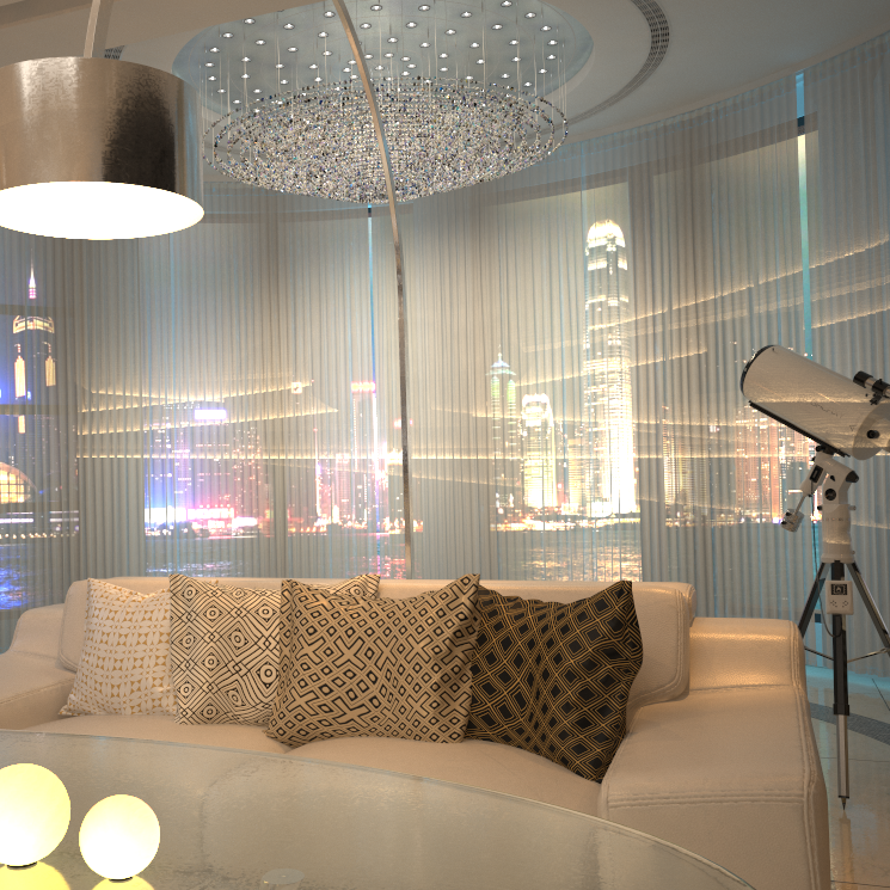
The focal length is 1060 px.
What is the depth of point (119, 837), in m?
1.166
